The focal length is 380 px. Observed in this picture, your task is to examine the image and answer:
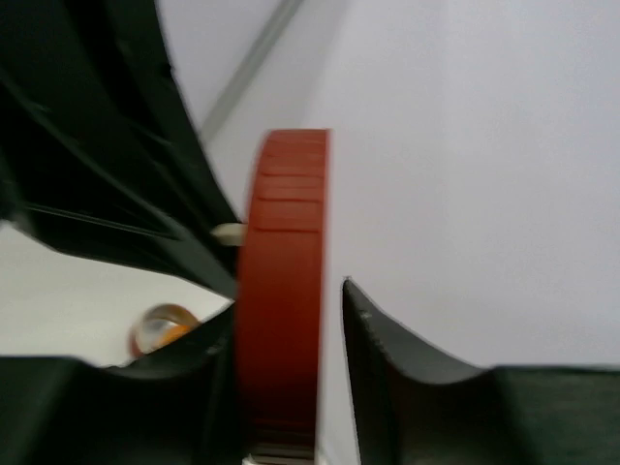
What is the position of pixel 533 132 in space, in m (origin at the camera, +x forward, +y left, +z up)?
(0.531, -0.316, 0.146)

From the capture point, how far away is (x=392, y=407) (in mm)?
59

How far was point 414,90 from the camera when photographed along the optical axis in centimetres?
63.2

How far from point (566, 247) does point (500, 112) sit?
0.700 ft

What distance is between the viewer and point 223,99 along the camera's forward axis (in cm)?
88.0

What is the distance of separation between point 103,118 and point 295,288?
7.0 centimetres

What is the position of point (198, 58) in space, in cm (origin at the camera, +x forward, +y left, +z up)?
(77.4, 23.0, 36.4)

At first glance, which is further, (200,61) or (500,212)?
(200,61)

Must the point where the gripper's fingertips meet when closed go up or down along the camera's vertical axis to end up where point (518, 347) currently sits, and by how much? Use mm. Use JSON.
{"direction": "down", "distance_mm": 139}

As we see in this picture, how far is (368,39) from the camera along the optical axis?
68.2 cm

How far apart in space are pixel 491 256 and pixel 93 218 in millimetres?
557

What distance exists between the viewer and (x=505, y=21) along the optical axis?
0.551 metres

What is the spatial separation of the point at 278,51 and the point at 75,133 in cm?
80.5

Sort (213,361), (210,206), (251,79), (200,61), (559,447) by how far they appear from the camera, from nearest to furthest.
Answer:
(559,447)
(213,361)
(210,206)
(200,61)
(251,79)

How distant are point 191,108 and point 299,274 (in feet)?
2.868

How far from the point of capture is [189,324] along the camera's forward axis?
0.668 meters

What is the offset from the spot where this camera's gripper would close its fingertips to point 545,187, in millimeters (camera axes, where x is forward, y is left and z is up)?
(374, -332, 87)

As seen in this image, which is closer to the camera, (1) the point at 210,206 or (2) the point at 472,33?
(1) the point at 210,206

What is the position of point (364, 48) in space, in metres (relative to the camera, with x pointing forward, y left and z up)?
(0.686, -0.100, 0.340)

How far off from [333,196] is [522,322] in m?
0.376

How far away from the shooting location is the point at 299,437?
91mm

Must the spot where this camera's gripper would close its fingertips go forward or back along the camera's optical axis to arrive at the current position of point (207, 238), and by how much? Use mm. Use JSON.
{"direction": "back", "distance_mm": 20}

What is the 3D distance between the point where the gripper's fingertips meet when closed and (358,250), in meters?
0.552

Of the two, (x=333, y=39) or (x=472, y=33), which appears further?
(x=333, y=39)

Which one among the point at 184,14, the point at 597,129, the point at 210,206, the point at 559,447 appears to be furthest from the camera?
the point at 184,14

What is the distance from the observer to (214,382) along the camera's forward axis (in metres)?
0.072

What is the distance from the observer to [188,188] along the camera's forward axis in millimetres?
125
